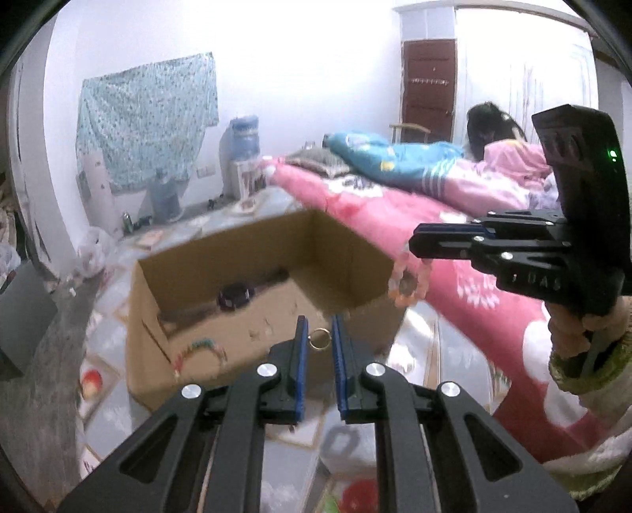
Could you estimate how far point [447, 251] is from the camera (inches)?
6.1 inches
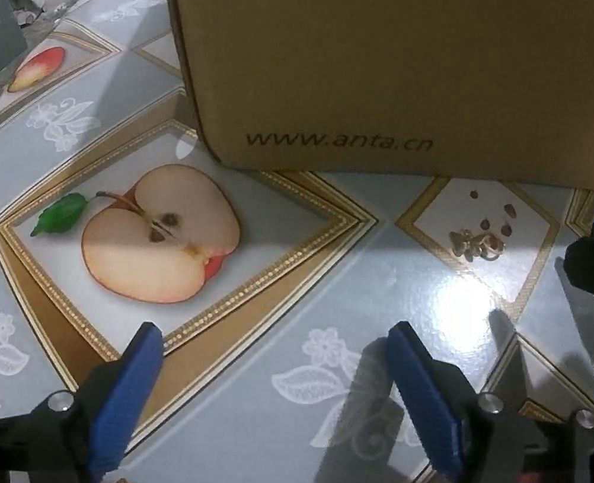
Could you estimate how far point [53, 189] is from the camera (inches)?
5.9 inches
